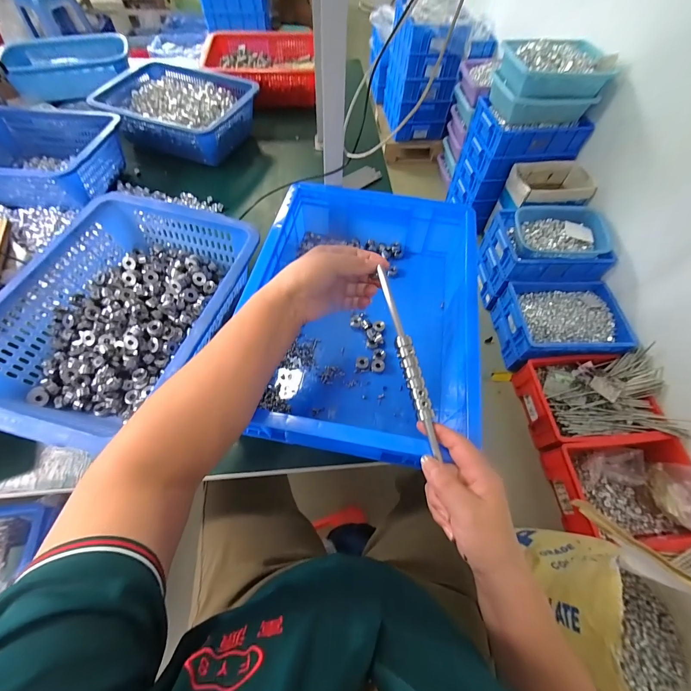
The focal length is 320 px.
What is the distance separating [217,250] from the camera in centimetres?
53.0

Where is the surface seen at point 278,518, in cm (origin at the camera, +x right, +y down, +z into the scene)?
(-11.3, 29.1, 54.0)

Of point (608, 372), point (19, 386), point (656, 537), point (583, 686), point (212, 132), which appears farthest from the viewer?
point (608, 372)

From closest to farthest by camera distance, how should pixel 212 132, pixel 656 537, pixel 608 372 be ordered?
pixel 212 132, pixel 656 537, pixel 608 372

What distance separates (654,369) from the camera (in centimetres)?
120.0

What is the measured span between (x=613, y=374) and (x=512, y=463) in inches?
20.54

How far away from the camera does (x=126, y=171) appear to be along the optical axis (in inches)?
28.00

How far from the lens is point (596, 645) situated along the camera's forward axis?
0.504 m

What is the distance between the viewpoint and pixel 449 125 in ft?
6.101

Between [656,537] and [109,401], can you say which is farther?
[656,537]

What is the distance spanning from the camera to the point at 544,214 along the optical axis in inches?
55.37

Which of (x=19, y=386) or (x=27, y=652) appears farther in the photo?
(x=19, y=386)

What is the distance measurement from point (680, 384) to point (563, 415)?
16.27 inches

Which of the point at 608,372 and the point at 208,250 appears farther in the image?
the point at 608,372

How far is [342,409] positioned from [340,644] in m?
0.269

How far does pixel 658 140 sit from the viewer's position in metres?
1.143

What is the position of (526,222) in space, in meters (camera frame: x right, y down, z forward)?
(0.792, -0.541, 1.406)

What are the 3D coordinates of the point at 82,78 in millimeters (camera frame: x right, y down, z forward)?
(-656, -665, 799)

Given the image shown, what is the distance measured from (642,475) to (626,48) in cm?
157.4

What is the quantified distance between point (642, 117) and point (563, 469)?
1321 millimetres

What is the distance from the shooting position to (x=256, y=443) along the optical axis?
431 mm

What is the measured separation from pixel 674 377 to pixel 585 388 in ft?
0.930

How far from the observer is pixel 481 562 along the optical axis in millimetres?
275
